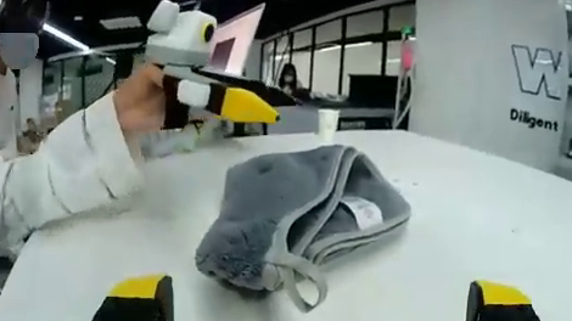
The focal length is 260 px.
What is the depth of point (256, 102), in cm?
20.1
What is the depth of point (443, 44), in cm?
227.1
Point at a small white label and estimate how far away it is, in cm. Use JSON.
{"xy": [360, 212], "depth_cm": 23.6}
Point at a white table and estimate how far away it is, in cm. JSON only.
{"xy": [493, 227], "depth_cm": 28.8}
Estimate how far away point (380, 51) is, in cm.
375.8
